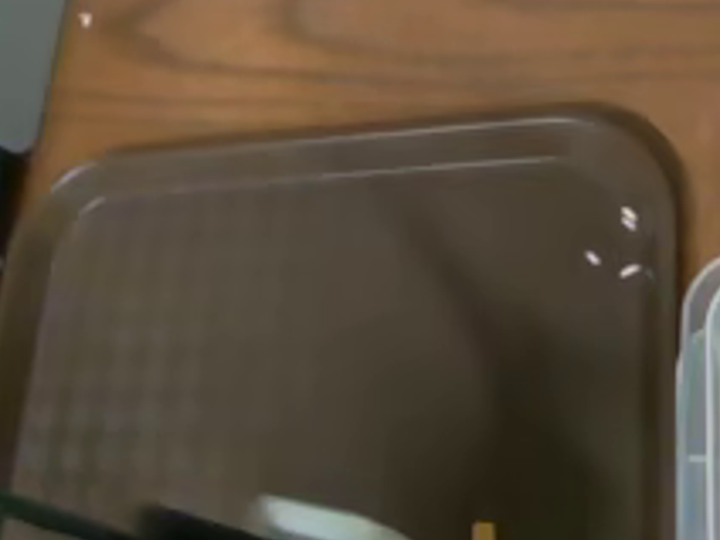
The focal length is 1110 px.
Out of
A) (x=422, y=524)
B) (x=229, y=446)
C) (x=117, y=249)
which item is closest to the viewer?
(x=422, y=524)

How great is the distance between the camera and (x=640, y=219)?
1.349 ft

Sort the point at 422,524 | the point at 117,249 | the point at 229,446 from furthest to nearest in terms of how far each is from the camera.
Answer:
the point at 117,249, the point at 229,446, the point at 422,524

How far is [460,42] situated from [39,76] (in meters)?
0.214

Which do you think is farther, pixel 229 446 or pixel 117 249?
pixel 117 249

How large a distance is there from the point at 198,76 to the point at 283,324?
0.137 metres

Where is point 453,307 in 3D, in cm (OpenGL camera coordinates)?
(3.7, -1.4, -43.1)

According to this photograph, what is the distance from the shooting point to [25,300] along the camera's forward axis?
0.511 m

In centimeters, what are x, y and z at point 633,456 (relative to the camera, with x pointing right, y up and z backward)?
(9.7, -6.6, -38.6)

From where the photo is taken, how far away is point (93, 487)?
0.469 metres

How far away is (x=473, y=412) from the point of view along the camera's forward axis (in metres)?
0.414

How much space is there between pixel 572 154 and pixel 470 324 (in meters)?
0.078

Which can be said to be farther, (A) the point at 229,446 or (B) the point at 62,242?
(B) the point at 62,242

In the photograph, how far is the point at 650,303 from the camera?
400 mm

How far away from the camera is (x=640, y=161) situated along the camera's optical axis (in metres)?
0.418

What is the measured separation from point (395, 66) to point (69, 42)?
0.182 meters

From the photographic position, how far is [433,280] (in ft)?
1.438

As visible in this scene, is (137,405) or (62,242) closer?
(137,405)

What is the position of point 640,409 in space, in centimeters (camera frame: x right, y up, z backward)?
(10.1, -5.0, -39.0)

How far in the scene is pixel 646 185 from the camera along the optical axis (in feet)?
1.357

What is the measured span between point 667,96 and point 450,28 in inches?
4.01

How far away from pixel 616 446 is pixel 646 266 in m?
0.068

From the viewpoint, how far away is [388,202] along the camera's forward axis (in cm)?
45.7
